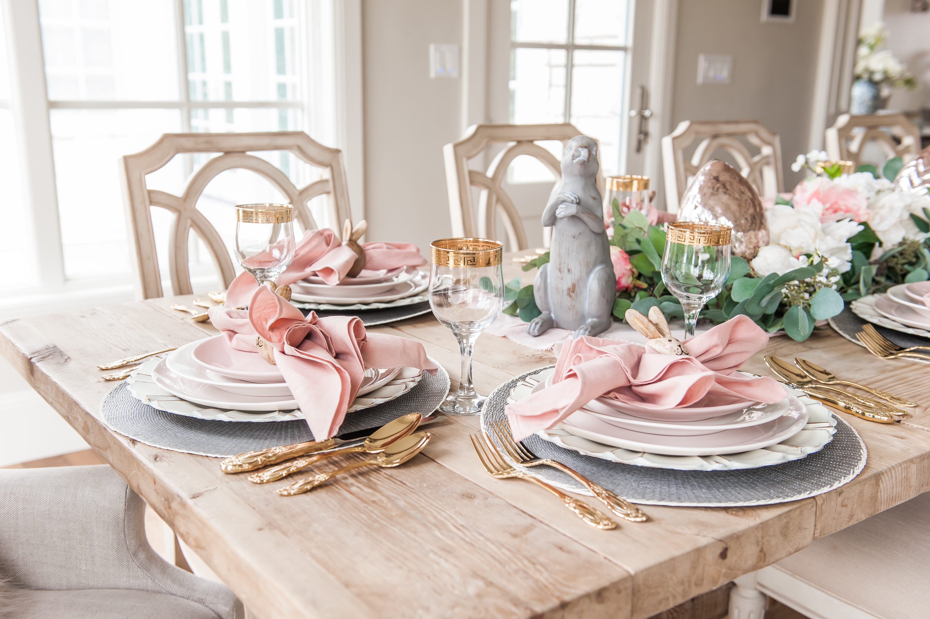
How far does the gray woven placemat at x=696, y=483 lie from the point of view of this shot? 1.15 metres
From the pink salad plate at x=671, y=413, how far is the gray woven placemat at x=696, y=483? 0.09 metres
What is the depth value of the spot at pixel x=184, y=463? 1.20 metres
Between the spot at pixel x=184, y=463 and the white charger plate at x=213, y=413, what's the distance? 0.08 metres
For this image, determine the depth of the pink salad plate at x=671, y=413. 1.21 metres
